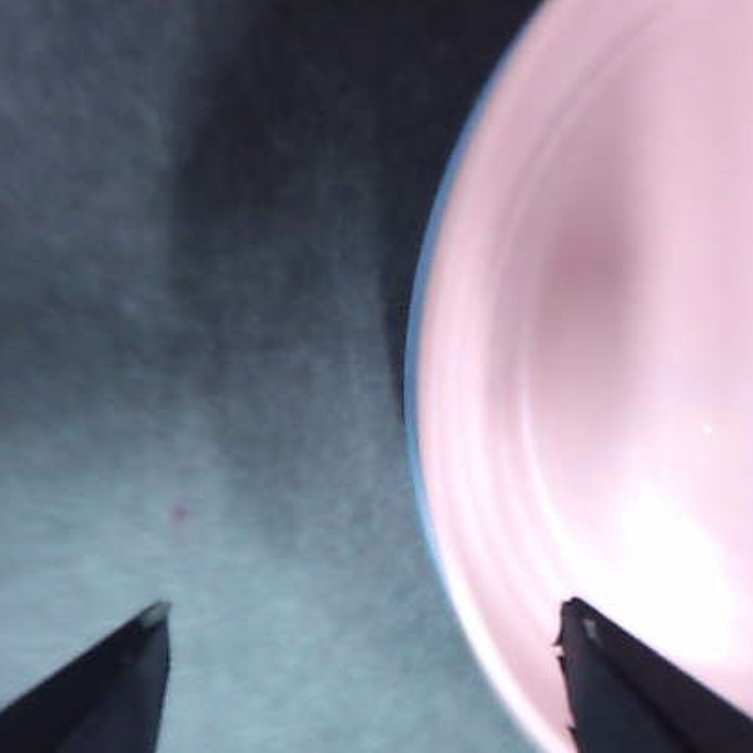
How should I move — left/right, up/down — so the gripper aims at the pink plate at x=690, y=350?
right: 6.9 centimetres, then up: 2.2 centimetres
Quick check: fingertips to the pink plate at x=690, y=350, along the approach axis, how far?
7.3 centimetres
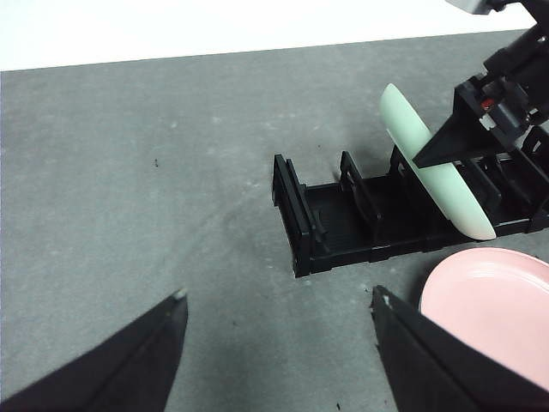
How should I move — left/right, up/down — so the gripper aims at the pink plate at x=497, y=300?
right: 23.2 centimetres, then down: 17.1 centimetres
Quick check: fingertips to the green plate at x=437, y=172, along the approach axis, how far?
23.0 centimetres
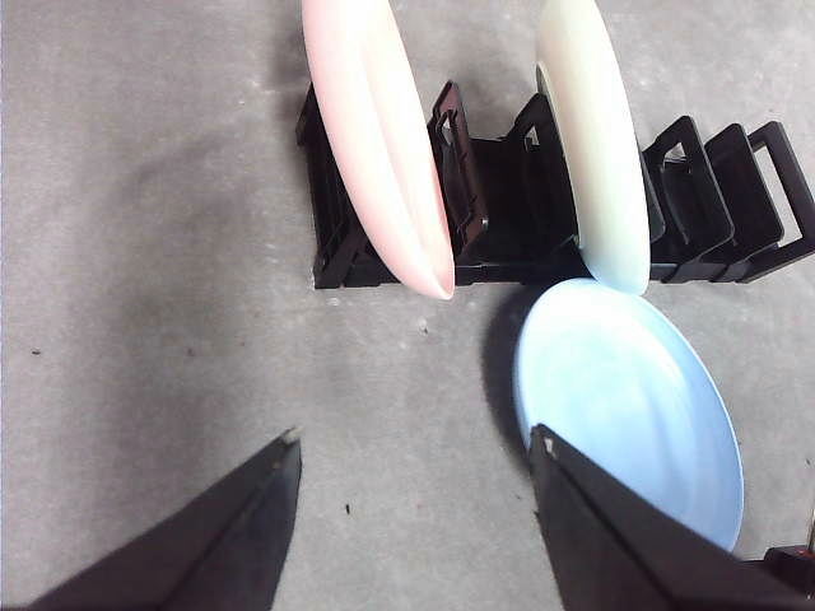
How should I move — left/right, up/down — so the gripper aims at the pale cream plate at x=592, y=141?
right: 8.7 centimetres, then up: 4.6 centimetres
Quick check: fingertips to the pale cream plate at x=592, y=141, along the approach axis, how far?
19.8 centimetres
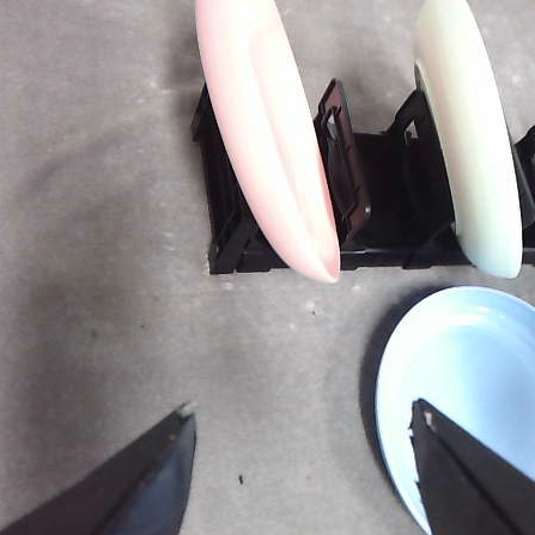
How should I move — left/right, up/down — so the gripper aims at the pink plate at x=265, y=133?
left: 1.9 centimetres, then up: 5.1 centimetres
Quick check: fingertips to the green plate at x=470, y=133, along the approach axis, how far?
19.8 centimetres
